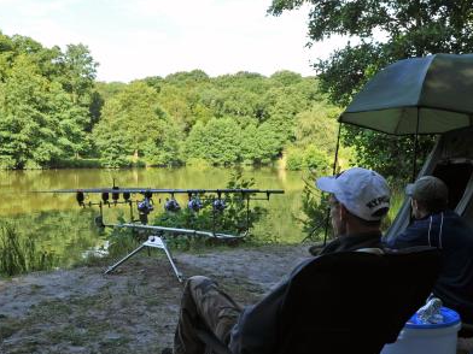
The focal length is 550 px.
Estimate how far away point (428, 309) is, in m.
2.60
